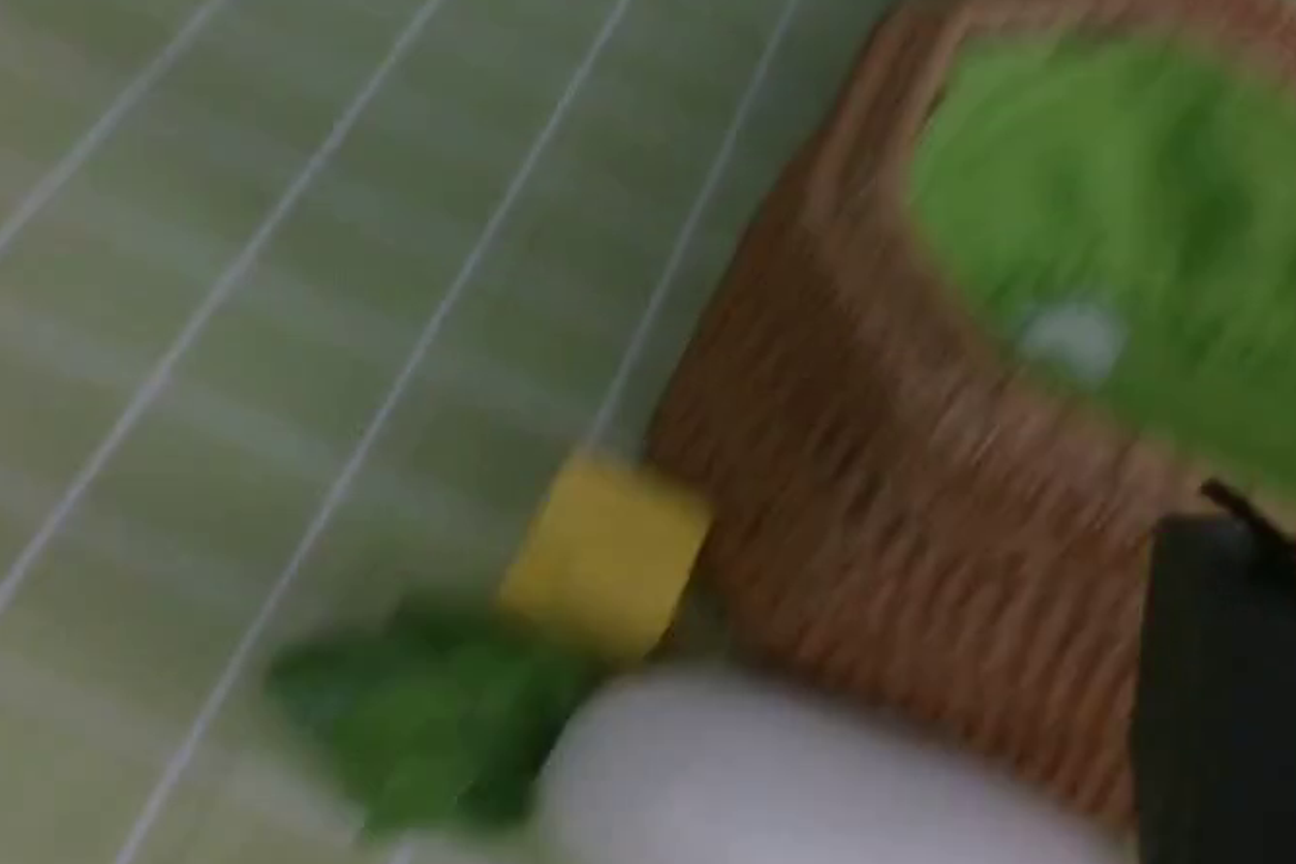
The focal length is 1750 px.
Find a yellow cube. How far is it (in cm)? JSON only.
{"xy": [603, 566], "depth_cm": 36.2}
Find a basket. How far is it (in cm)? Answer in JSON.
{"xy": [938, 508], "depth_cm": 33.7}
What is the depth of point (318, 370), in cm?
40.6
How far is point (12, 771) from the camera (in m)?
0.329
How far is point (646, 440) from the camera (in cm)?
42.4
